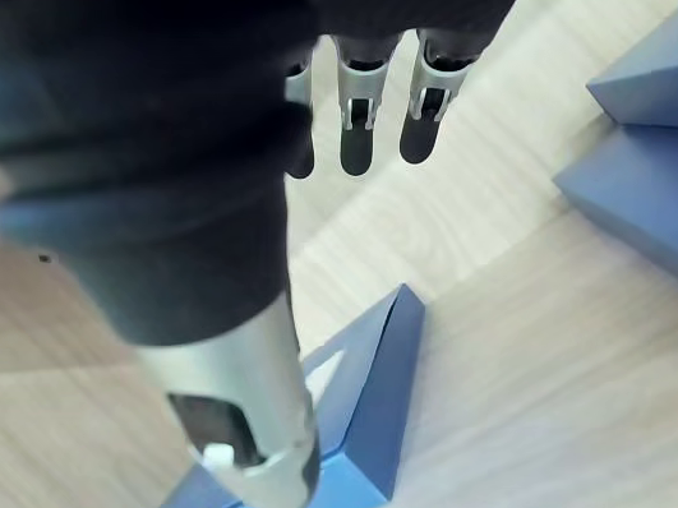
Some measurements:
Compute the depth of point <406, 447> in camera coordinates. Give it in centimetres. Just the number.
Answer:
22.0
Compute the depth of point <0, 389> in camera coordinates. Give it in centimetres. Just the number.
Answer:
33.6
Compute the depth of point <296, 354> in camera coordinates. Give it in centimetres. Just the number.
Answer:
7.4
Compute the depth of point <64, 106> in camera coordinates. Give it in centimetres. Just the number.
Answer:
4.3
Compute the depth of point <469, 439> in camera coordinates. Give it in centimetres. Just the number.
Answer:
18.8
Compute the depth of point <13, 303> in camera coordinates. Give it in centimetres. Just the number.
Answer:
38.1
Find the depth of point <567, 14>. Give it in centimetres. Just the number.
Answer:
32.8
